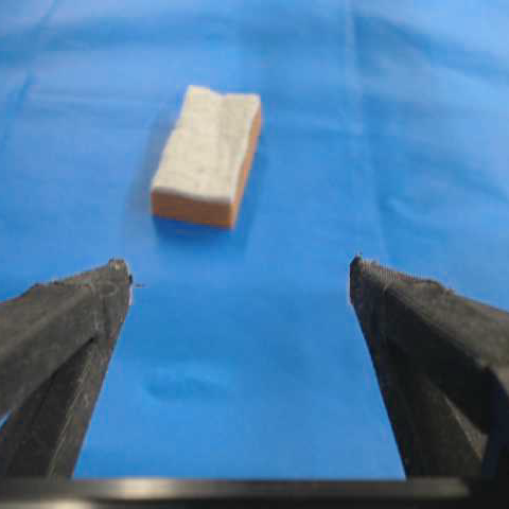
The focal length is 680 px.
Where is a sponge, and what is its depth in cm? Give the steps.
Position in the image: (209, 158)
Edge pixels: (166, 144), (250, 168)
Size in the image = √((250 − 166)² + (168 − 144)²) = 87 px
True size ≈ 6.1 cm
Distance from the camera = focal length × true size ÷ size in the image = 680 × 6.1 ÷ 87 = 47.7 cm
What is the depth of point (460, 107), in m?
0.539
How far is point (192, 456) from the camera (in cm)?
35.3
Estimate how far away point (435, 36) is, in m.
0.598
